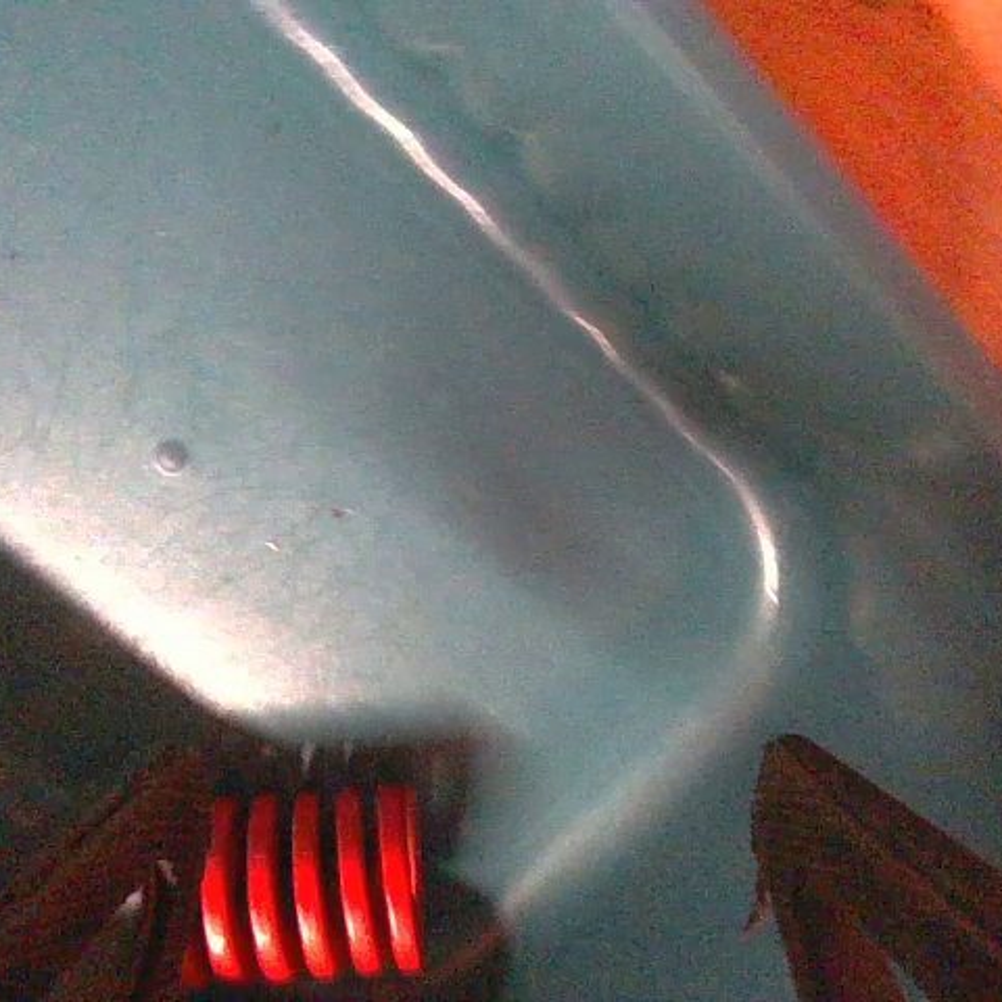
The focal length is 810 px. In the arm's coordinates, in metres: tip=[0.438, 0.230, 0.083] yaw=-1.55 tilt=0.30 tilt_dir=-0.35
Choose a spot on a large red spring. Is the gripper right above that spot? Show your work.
Large red spring: pixel (312, 875)
Spot straight below the gripper: (453, 618)
Gap right in the picture ≈ -0.026 m
Gap up in the picture ≈ -0.036 m
Picture right, in the arm's axes = (cos(yaw), sin(yaw)) = (cos(-1.55), sin(-1.55)) = (0.021, -1.000)
Picture up, in the arm's axes = (-sin(yaw), cos(yaw)) = (1.000, 0.021)
Move = gap right × picture right + gap up × picture up = -0.026 × (0.021, -1.000) + (-0.036) × (1.000, 0.021) = (-0.037, 0.025) m
Target = tip + move = (0.438, 0.230) + (-0.037, 0.025) = (0.401, 0.255) m
Distance to move = √((-0.037)² + 0.025²) = 0.045 m
Lined up (within 0.02 m)? 0.045 ≥ 0.02, so no
